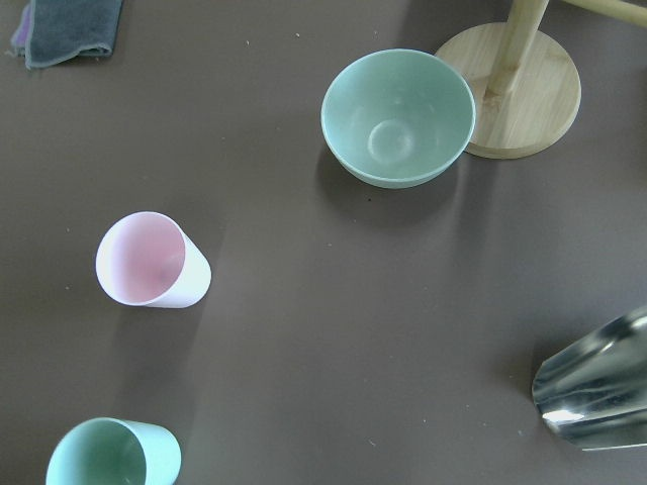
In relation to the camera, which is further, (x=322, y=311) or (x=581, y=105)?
(x=581, y=105)

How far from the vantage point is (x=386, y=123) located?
0.463m

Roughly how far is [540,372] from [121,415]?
0.362 meters

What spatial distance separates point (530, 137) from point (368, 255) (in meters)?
0.188

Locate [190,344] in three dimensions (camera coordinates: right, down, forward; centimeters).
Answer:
(-12.4, 9.5, 43.1)

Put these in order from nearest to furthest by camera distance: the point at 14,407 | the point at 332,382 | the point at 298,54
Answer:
1. the point at 332,382
2. the point at 14,407
3. the point at 298,54

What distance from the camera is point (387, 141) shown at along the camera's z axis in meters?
0.459

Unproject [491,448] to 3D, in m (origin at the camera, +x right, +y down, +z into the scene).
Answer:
(0.134, 0.167, 0.376)

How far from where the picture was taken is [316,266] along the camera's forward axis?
17.27 inches

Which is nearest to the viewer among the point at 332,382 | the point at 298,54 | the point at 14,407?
the point at 332,382

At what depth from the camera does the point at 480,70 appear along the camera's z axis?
46.8cm

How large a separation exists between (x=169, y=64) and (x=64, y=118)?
133 millimetres

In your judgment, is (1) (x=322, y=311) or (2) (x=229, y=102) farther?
(2) (x=229, y=102)

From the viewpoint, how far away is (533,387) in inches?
14.98

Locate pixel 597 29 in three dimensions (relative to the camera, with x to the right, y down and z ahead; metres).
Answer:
(0.280, -0.217, 0.477)

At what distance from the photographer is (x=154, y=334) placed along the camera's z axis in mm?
438

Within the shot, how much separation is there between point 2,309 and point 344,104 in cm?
39.4

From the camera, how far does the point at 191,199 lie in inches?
18.74

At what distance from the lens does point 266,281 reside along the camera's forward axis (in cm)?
44.1

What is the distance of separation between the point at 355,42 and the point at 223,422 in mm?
406

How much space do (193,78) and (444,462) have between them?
45.7 cm

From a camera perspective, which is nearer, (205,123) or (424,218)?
(424,218)

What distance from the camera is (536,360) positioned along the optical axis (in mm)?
392
